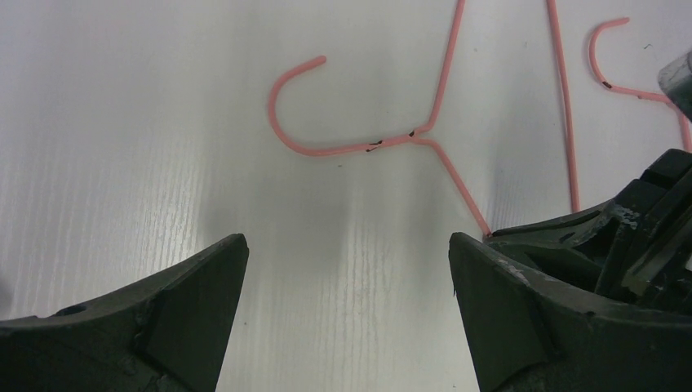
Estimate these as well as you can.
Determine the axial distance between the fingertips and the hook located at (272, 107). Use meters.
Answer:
Around 0.090 meters to go.
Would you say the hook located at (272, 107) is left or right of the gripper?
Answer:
From what I can see, left.
